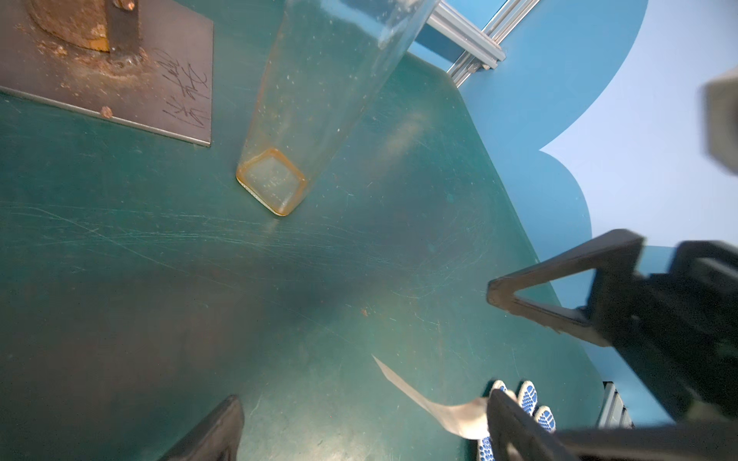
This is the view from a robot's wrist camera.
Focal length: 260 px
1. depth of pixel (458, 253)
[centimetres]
That's 35.6 centimetres.
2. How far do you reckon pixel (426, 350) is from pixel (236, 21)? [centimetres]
I'd say 37.4 centimetres.
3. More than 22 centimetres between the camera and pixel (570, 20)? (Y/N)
Y
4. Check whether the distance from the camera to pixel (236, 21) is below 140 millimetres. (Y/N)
N
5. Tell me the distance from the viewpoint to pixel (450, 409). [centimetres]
Estimated at 25.6 centimetres.
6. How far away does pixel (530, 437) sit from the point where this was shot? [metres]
It's 0.069 metres away.
